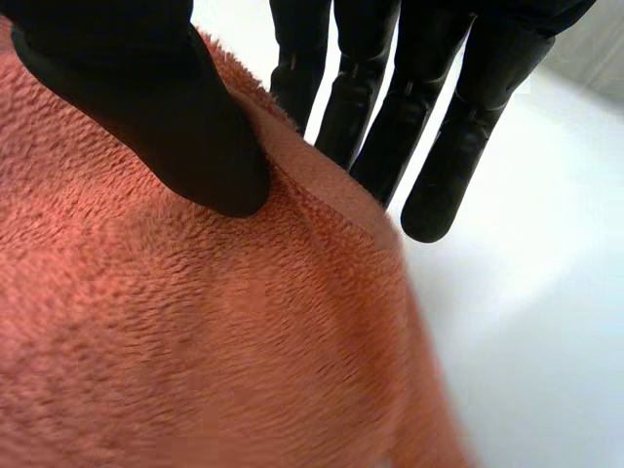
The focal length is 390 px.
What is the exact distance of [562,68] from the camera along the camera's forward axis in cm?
56.8

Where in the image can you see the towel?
(195,342)

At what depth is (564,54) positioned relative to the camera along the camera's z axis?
560 millimetres

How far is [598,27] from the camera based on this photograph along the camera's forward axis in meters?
0.521

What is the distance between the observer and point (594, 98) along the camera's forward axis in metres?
0.544

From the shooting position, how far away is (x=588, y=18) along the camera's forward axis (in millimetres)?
526

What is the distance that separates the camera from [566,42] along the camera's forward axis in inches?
21.80

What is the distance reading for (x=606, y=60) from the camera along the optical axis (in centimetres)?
52.4
